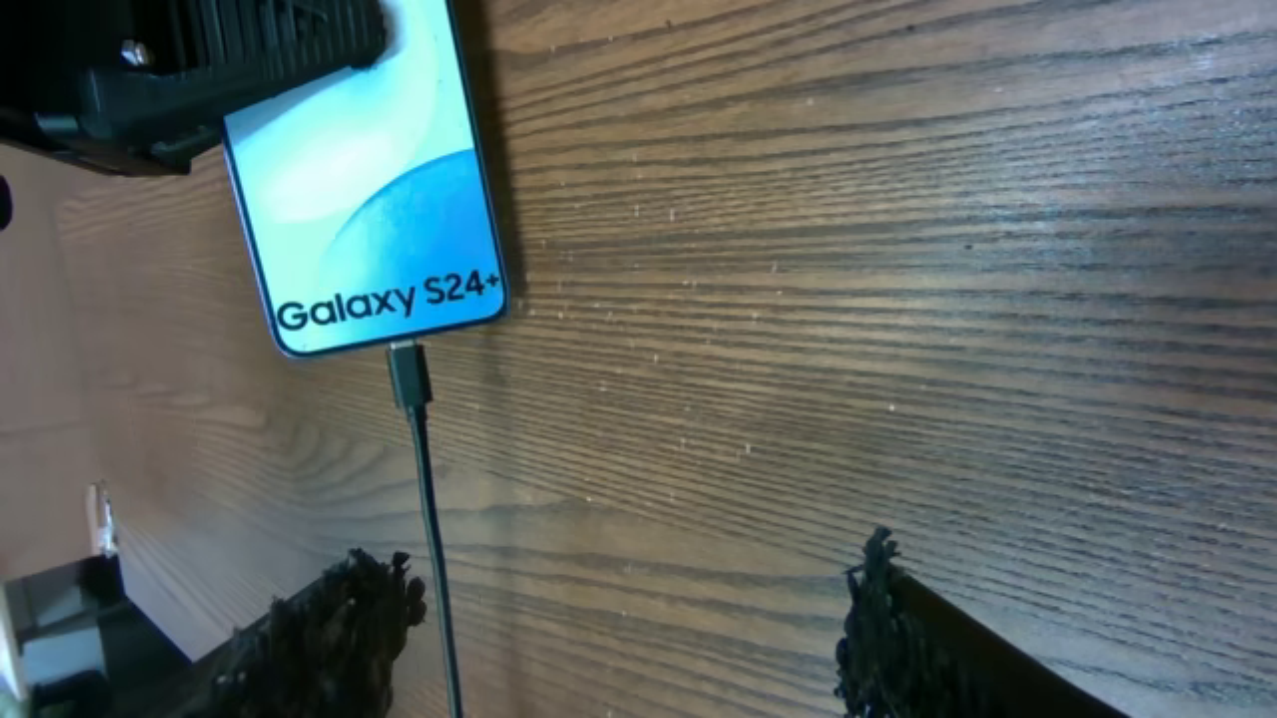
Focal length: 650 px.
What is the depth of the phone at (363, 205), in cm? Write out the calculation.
Actual span ~ 8.4 cm
Edges: (337, 73), (391, 339)
Span in the image = sqrt((391 - 337)**2 + (339 - 73)**2) = 271 px
Distance from the camera = focal length * actual span / span in the image = 650 * 8.4 / 271 = 20.1 cm
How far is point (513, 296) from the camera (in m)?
0.235
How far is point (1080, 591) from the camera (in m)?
0.138
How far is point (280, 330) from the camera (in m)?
0.207
